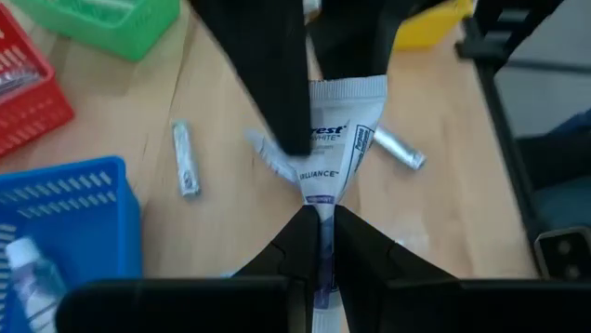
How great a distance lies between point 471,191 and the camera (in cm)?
28.1

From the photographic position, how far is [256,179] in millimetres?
272

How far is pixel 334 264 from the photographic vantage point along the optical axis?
96mm

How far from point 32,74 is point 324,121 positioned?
1.105 feet

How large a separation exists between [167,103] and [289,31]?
242 millimetres

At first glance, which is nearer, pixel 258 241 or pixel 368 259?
pixel 368 259

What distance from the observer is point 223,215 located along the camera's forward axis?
0.838ft

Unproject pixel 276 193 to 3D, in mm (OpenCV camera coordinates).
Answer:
(-17, 24, 268)

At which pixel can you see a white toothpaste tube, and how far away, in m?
(336,139), 0.106 m

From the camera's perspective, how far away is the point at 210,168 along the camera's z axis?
0.273m

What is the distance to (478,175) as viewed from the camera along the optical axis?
0.289m

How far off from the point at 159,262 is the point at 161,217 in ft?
0.122

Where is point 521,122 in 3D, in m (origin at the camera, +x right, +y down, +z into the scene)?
(0.957, -0.187, 1.256)

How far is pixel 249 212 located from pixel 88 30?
0.776 feet

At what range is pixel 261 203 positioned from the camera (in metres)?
0.262

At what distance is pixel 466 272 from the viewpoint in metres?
0.248

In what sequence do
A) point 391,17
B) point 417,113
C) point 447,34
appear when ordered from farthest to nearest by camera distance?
point 447,34 > point 417,113 > point 391,17

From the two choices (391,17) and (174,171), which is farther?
(174,171)
